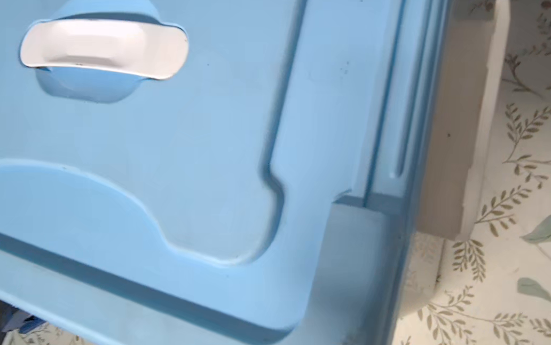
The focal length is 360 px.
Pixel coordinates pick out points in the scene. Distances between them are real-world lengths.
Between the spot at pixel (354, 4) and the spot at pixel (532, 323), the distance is 22.2 centimeters.
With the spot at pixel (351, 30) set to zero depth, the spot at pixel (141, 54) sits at 4.6 centimeters.
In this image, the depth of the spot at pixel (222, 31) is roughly 16.0 centimeters.
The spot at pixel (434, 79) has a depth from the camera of 11.4 centimeters.
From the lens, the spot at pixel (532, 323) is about 21.4 centimeters away.
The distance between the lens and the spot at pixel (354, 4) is 13.2 centimeters.
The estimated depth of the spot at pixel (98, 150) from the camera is 18.0 centimeters.
